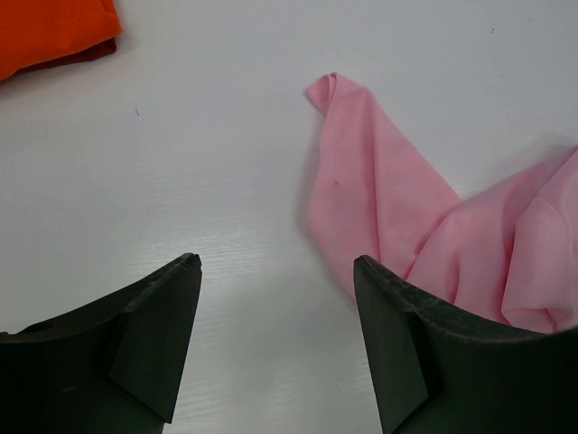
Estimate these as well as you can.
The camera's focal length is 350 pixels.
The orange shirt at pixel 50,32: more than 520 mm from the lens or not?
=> No.
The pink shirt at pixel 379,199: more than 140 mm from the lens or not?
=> Yes.
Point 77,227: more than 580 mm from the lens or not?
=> No.
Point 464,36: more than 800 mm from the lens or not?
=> No.
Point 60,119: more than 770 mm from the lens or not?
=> No.
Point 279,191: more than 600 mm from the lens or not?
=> No.
